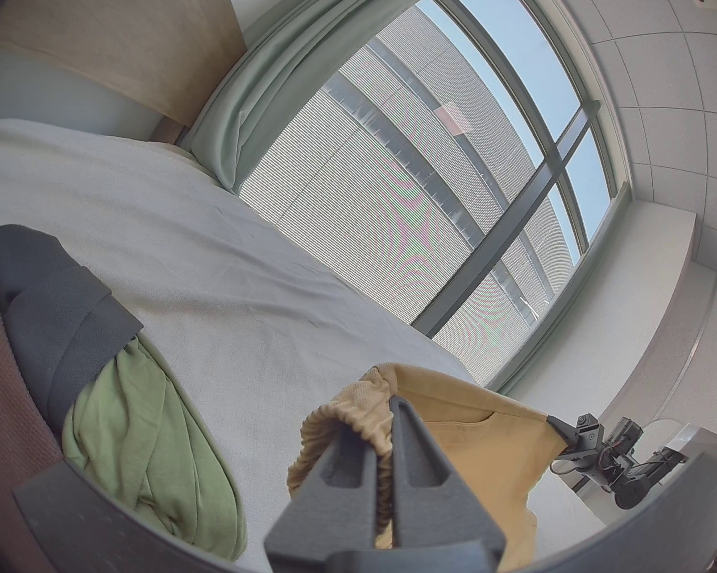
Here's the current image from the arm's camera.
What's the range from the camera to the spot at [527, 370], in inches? About 63.4 in
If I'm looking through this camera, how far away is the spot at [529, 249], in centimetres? About 138.8 cm
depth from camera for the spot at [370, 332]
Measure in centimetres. About 67.0 cm
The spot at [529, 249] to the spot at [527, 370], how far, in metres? About 1.044 m
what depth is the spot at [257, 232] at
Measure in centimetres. About 66.5 cm
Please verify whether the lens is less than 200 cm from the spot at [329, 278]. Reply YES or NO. YES
